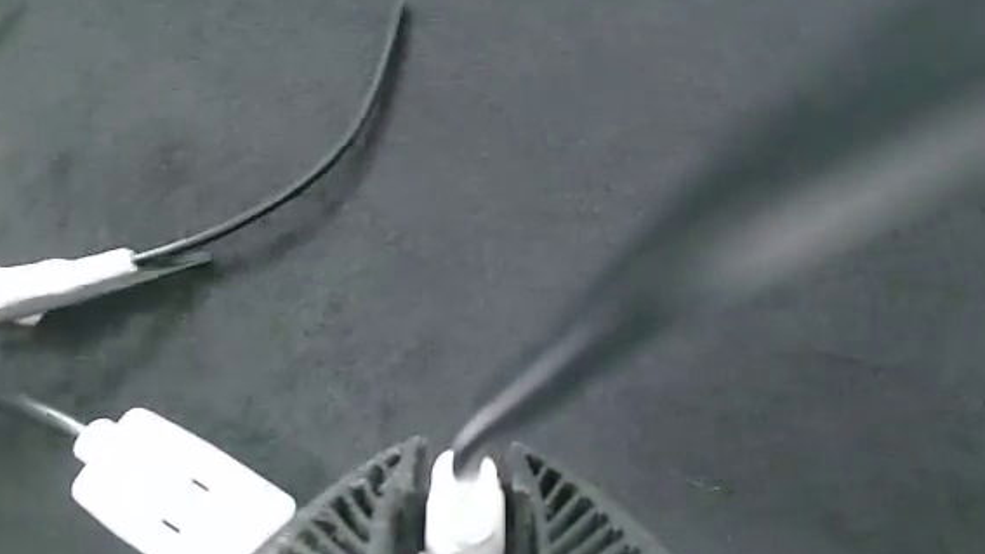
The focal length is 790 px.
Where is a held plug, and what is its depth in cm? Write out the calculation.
Pixel: (464, 542)
Edge pixels: (424, 539), (504, 539)
Size in pixels = 504 - 424 = 80 px
Physical size ≈ 1.2 cm
Depth = focal length * physical size / size in pixels = 790 * 1.2 / 80 = 11.8 cm
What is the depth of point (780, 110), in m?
0.238
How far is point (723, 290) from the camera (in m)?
0.225
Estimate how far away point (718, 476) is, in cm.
21.1
